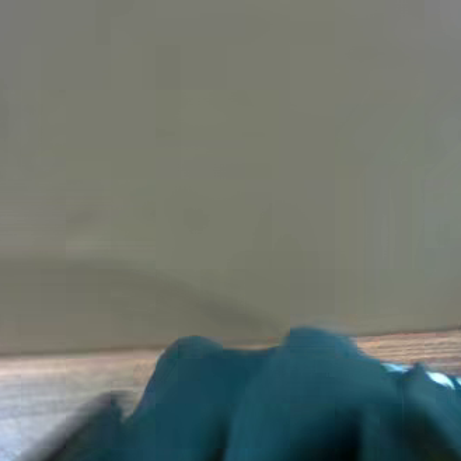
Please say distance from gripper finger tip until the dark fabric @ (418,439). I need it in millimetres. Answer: roughly 37 millimetres
